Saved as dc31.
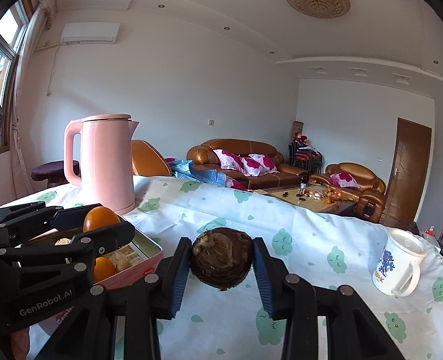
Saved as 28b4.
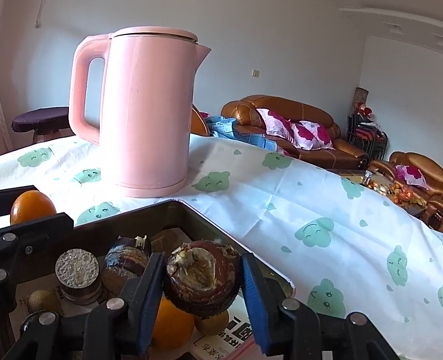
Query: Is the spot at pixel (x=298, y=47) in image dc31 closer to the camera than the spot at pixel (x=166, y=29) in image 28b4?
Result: No.
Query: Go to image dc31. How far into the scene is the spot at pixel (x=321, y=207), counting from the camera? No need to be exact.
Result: About 1.5 m.
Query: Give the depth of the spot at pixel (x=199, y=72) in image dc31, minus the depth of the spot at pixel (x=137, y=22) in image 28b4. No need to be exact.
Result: 0.8 m.
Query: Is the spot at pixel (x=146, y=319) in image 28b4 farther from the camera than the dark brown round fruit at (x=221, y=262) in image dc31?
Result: No.
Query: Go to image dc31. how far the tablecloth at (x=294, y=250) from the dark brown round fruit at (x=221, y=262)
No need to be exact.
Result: About 0.3 m.
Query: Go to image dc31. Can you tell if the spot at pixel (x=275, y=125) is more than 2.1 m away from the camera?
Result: Yes.
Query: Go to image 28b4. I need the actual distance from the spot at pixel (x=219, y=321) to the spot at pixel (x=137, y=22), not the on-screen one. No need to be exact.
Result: About 2.5 m.
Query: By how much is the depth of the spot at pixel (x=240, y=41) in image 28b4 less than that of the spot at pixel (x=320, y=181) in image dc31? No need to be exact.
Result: 0.6 m.
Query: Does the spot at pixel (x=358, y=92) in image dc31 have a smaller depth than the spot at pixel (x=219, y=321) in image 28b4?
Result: No.
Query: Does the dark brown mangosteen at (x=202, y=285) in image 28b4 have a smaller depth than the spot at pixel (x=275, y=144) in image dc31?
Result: Yes.
